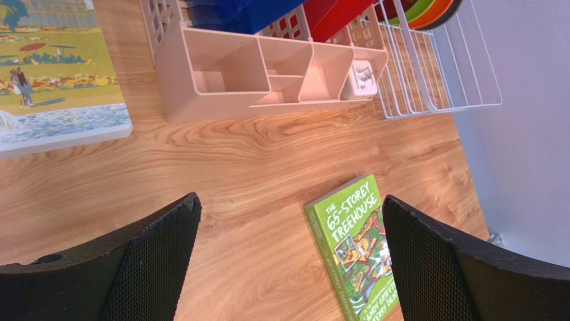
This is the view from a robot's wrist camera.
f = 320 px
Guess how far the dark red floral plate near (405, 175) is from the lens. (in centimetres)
no dark red floral plate visible
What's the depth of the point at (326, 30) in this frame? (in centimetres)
38.3
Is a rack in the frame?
yes
